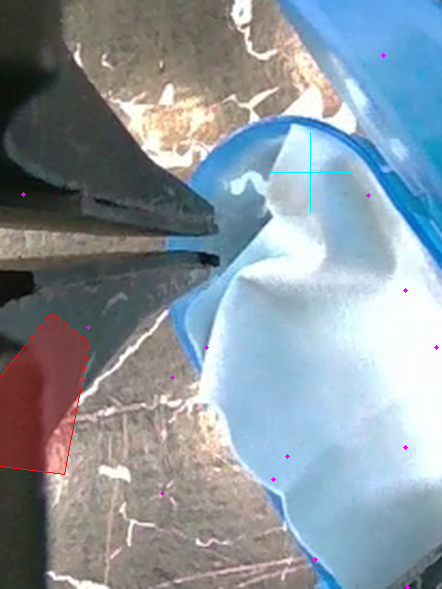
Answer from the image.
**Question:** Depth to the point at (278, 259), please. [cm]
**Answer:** 16.2 centimetres from the camera.

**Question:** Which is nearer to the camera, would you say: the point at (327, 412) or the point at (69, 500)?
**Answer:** The point at (327, 412) is closest.

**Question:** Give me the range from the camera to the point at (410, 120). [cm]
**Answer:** I'd say 10.3 centimetres.

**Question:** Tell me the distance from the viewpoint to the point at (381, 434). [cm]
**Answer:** It's roughly 16.5 centimetres from the lens.

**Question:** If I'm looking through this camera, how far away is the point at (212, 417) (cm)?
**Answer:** 18.8 centimetres.

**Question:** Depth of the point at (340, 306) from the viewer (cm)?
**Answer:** Approximately 16.4 centimetres.

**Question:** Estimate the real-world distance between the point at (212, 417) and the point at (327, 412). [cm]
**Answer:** Best guess: 3.1 centimetres.

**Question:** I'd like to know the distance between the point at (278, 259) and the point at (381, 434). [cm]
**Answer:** Just about 4.0 centimetres.

